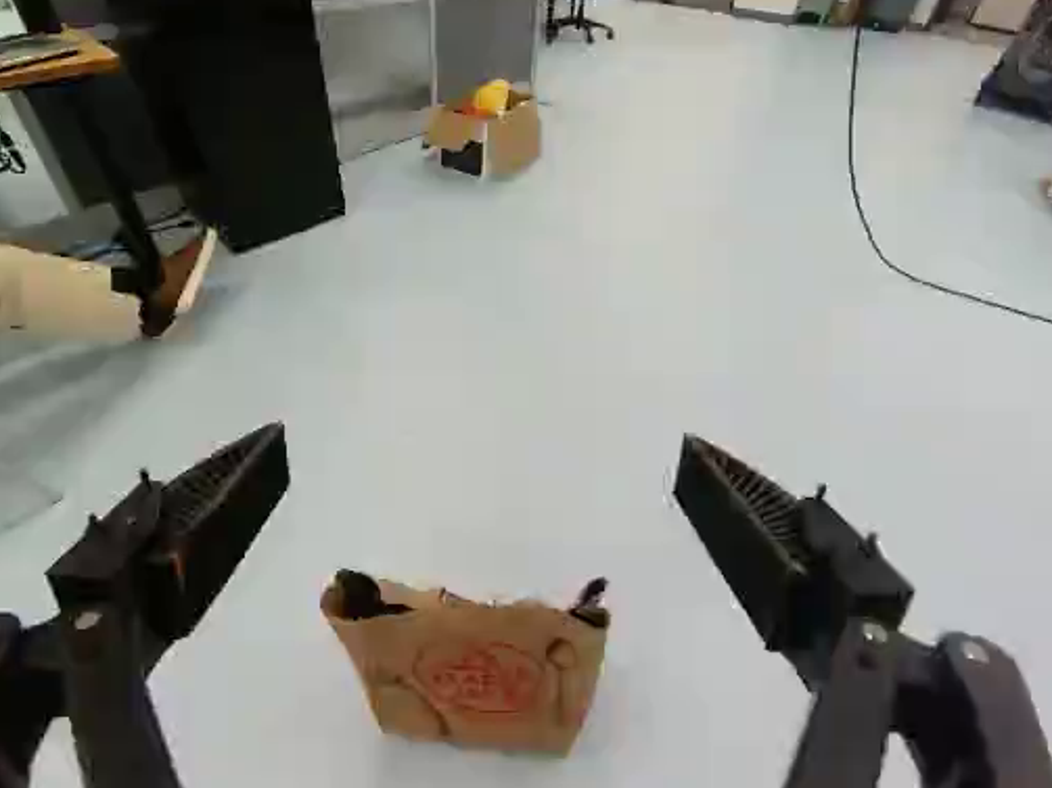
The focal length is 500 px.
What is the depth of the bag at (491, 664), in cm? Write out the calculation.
Physical span ≈ 31.8 cm
Opposite edges: (350, 660), (601, 668)
Apparent span = √((601 − 350)² + (668 − 660)²) = 251 px
Distance = focal length × physical span / apparent span = 500 × 31.8 / 251 = 63.3 cm
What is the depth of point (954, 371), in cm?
143.9
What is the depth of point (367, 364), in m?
1.378
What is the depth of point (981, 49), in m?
5.351
